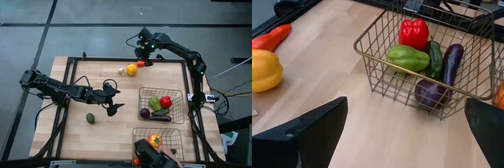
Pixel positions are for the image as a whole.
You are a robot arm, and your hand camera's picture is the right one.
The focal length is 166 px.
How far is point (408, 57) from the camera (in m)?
0.353
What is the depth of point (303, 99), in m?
0.319
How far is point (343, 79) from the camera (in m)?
0.359
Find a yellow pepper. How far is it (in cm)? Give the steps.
Pixel: (253, 71)
Endpoints: (254, 49), (254, 92)
Size in pixels = 92 - 49 = 43 px
Physical size ~ 7.8 cm
Distance from the camera = focal length * physical size / size in pixels = 166 * 7.8 / 43 = 30.1 cm
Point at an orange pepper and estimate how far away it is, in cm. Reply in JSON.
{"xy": [269, 38], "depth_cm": 37.7}
